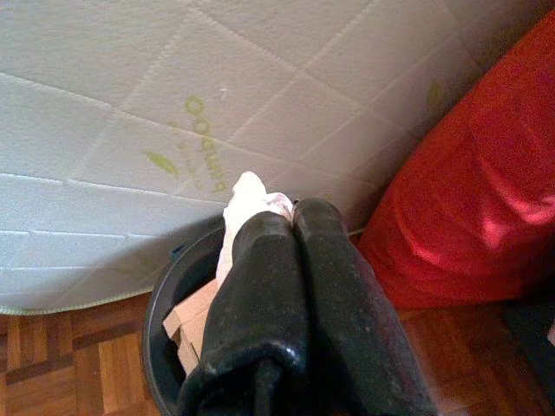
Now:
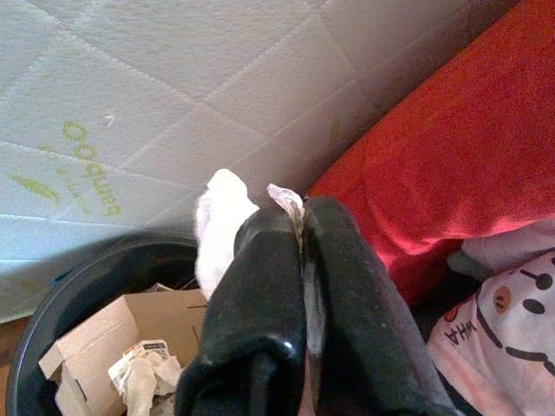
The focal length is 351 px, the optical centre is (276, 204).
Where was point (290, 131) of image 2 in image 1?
[385, 97]
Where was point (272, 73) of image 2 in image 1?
[370, 33]
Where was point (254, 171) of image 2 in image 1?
[348, 145]
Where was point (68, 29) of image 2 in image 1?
[196, 5]
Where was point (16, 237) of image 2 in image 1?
[144, 211]
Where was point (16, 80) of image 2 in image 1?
[155, 58]
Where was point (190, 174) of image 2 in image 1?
[288, 148]
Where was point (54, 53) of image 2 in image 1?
[184, 30]
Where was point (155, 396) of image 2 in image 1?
hidden
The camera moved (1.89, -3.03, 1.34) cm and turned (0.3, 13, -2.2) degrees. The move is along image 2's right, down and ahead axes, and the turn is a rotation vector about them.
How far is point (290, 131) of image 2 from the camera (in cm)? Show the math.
Same point in image 1: (385, 97)
Lens distortion: small
With the camera's turn undone = (385, 97) rotated by (-0.3, -13, 2.2) degrees = (306, 106)
Shift in y = 106 - 131 = -25 px
Pixels from centre = 106 - 204 = -98 px
Depth = (focal length * move down - pixels from centre * move ahead) / shift = (351 * (-3.03) - (-98) * 1.34) / (-25) = (-1063.53 - (-131.32)) / (-25) = -932.21 / (-25) = 37.3 cm
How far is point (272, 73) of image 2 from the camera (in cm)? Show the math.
Same point in image 1: (370, 33)
Lens distortion: small
With the camera's turn undone = (370, 33) rotated by (-0.3, -13, 2.2) degrees = (294, 43)
Shift in y = 43 - 73 = -30 px
Pixels from centre = 43 - 204 = -161 px
Depth = (focal length * move down - pixels from centre * move ahead) / shift = (351 * (-3.03) - (-161) * 1.34) / (-30) = (-1063.53 - (-215.74)) / (-30) = -847.79 / (-30) = 28.3 cm
